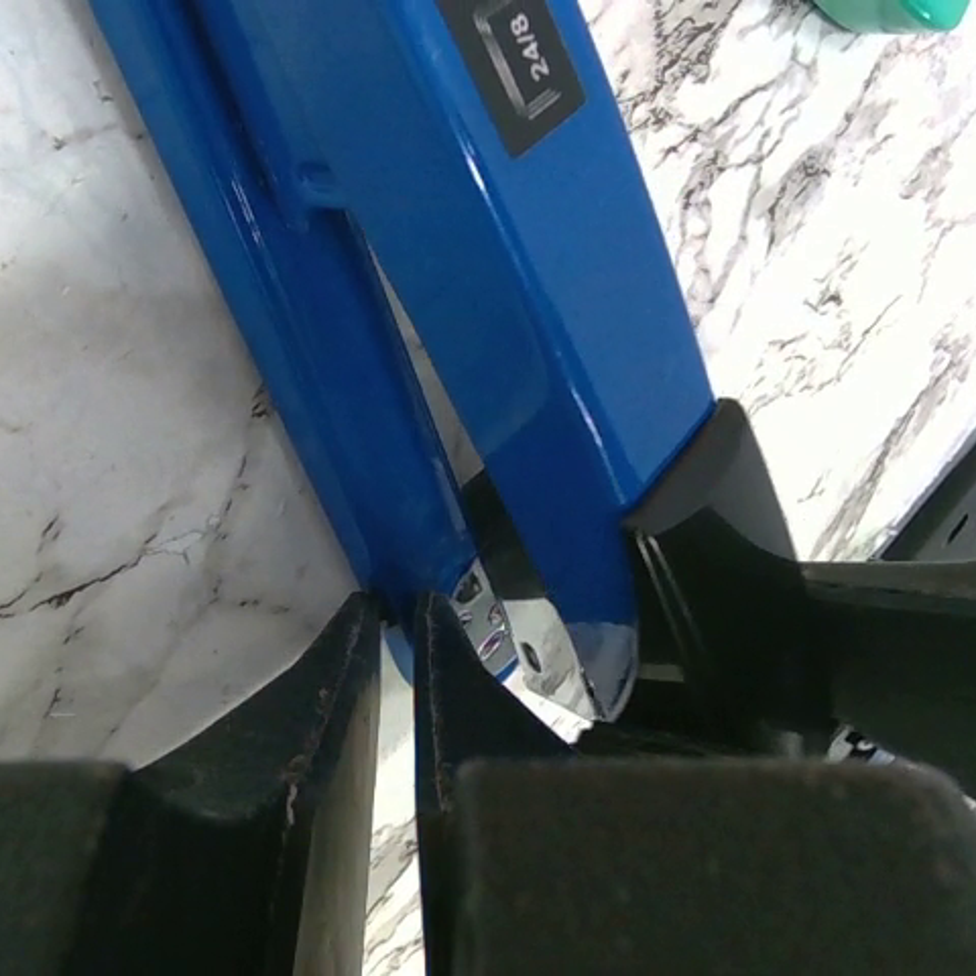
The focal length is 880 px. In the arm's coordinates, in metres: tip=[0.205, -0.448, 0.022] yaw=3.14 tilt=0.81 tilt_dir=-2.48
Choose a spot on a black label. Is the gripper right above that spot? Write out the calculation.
Black label: at (525, 59)
Going straight down, the gripper lands at: (368, 592)
Gap right in the image: about -0.012 m, ignoring height (the point only appears right of the landing spot because of the viewpoint)
Gap up in the image: about 0.082 m
Image right, in the arm's axes = (cos(yaw), sin(yaw)) = (cos(3.14), sin(3.14)) = (-1.000, 0.002)
Image up, in the arm's axes = (-sin(yaw), cos(yaw)) = (-0.002, -1.000)
Move = gap right * image right + gap up * image up = -0.012 * (-1.000, 0.002) + 0.082 * (-0.002, -1.000) = (0.012, -0.082) m
Goal = tip + move = (0.205, -0.448) + (0.012, -0.082) = (0.217, -0.530) m
Distance to move = sqrt(0.012^2 + (-0.082)^2) = 0.083 m
Lined up (within 0.02 m)? 0.083 >= 0.02, so no
